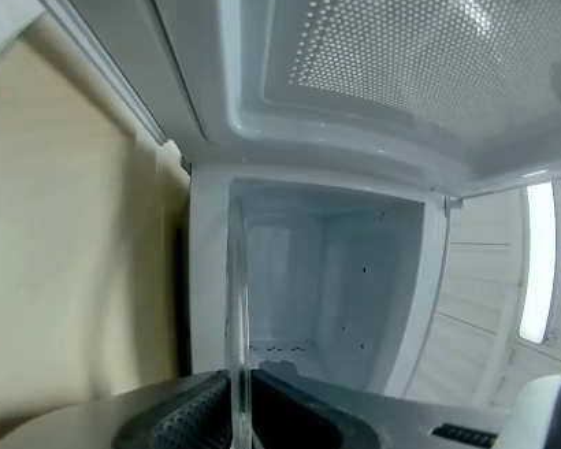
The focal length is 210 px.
Prompt: What's the depth of pixel (327, 115) in this frame in inches? Tell me briefly.
Response: Somewhere near 4.3 inches.

Prompt: How much further from the lens than pixel (155, 271) is pixel (251, 255) in inches? Tell me briefly.
Response: About 11.1 inches.

Prompt: Which is nearer to us in this shot, pixel (266, 334) or pixel (318, 112)? Tell me briefly.
Response: Should be pixel (318, 112).

